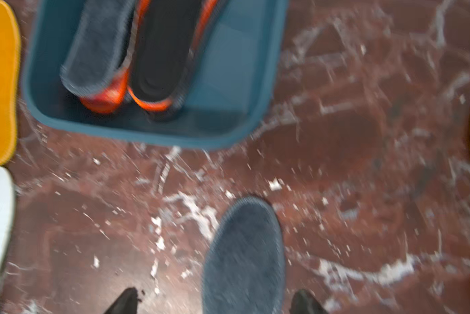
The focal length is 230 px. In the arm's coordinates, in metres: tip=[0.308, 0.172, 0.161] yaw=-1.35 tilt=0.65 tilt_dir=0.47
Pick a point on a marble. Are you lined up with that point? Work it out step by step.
Marble: pixel (356, 155)
Where the gripper would land if lowered vertically: (240, 244)
Error right in the image ≈ 0.119 m
Error up in the image ≈ 0.085 m
Image right, in the arm's axes = (cos(yaw), sin(yaw)) = (cos(-1.35), sin(-1.35)) = (0.219, -0.976)
Image up, in the arm's axes = (-sin(yaw), cos(yaw)) = (0.976, 0.219)
Move = error right × image right + error up × image up = 0.119 × (0.219, -0.976) + 0.085 × (0.976, 0.219) = (0.109, -0.098) m
New position = tip + move = (0.308, 0.172) + (0.109, -0.098) = (0.417, 0.074) m
Distance to move = √(0.109² + (-0.098)²) = 0.147 m
Lined up (within 0.02 m)? 0.147 ≥ 0.02, so no
